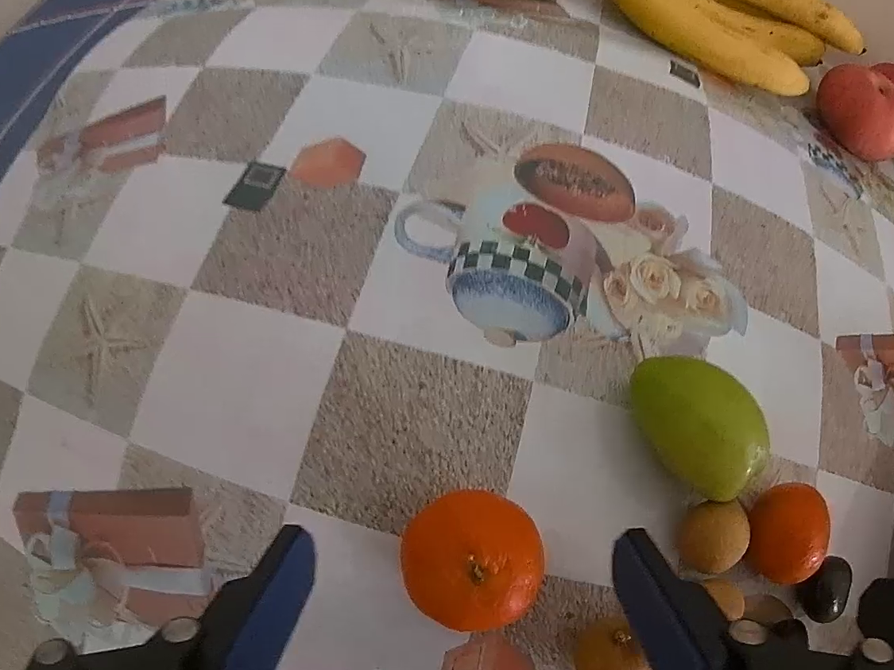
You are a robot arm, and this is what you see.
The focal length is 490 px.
From the camera's viewpoint, would 'go right of the orange at column 470, row 552' be a good hint for finding the green fruit at column 704, row 427? Yes.
Would a robot that believes the green fruit at column 704, row 427 is further left than the orange at column 470, row 552 in this view be mistaken? Yes.
If objects were handed over in order from the top of the image to the bottom, which of the green fruit at column 704, row 427 or the orange at column 470, row 552 would be handed over first? The green fruit.
